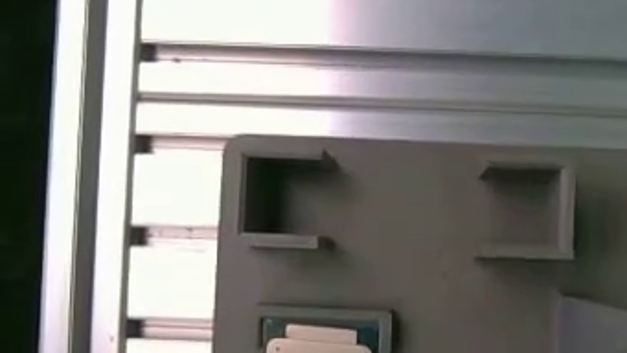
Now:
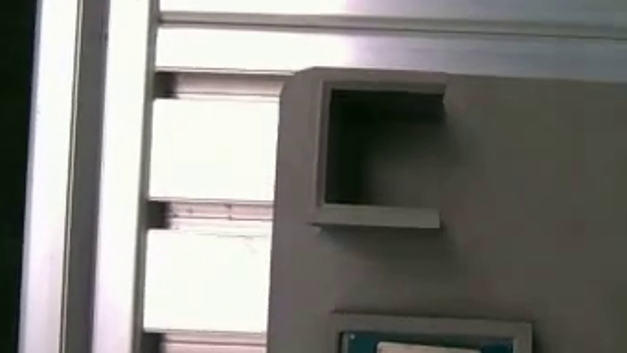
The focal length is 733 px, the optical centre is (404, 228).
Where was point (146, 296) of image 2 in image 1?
[129, 294]
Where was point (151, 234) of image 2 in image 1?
[133, 250]
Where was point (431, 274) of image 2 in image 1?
[327, 278]
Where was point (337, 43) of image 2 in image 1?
[267, 113]
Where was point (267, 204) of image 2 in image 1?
[215, 228]
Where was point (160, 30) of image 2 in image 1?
[139, 105]
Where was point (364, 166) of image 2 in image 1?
[280, 201]
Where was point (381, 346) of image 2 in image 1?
[289, 327]
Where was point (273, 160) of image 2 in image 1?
[219, 197]
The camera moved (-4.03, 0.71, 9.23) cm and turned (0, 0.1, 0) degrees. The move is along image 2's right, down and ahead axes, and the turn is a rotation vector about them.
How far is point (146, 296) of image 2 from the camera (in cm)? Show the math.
Match in image 1: (129, 294)
Lens distortion: small
Without the rotation = (129, 294) rotated by (0, -0.1, 0) degrees = (128, 294)
Disparity in x = 128 - 146 = -18 px
Pixels from centre = 128 - 404 = -276 px
Depth = (focal length · move right - pixels from centre · move ahead) / disparity = (733 · (-4.03) - (-276) · 9.23) / (-18) = (-2953.99 - (-2547.48)) / (-18) = -406.51 / (-18) = 22.6 cm
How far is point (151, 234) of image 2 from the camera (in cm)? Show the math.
Match in image 1: (133, 250)
Lens distortion: small
Without the rotation = (133, 250) rotated by (0, -0.1, 0) degrees = (132, 250)
Disparity in x = 132 - 151 = -19 px
Pixels from centre = 132 - 404 = -272 px
Depth = (focal length · move right - pixels from centre · move ahead) / disparity = (733 · (-4.03) - (-272) · 9.23) / (-19) = (-2953.99 - (-2510.56)) / (-19) = -443.43 / (-19) = 23.3 cm
